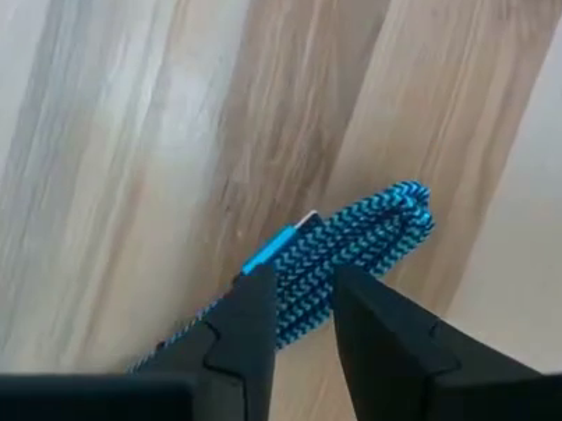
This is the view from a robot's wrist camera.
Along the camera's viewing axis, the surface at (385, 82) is 0.123 m out.
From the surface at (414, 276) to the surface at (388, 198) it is 0.029 m.
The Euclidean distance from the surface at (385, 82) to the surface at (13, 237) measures 0.114 m.
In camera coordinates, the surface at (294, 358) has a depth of 0.131 m.
